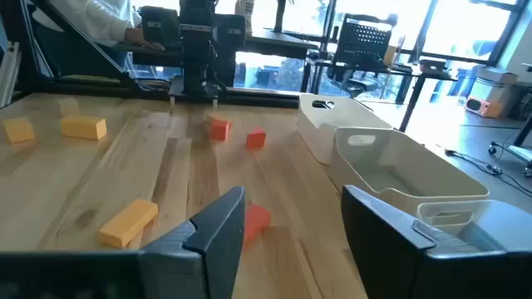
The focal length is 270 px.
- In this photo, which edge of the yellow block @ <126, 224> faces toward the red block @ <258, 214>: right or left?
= right
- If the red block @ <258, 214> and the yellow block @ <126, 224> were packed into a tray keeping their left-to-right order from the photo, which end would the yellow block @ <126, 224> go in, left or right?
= left
